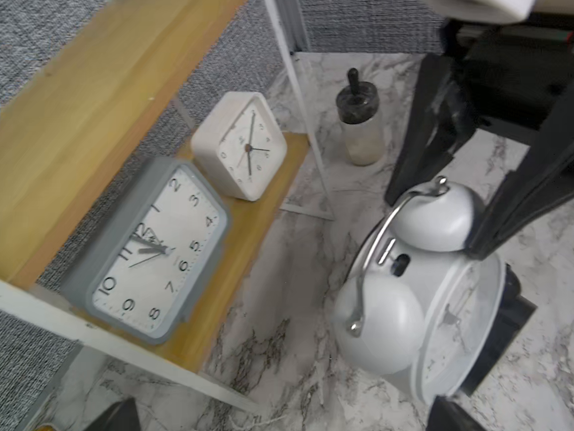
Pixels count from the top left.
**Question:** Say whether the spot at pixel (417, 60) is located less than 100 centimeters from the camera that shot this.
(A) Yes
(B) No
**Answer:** A

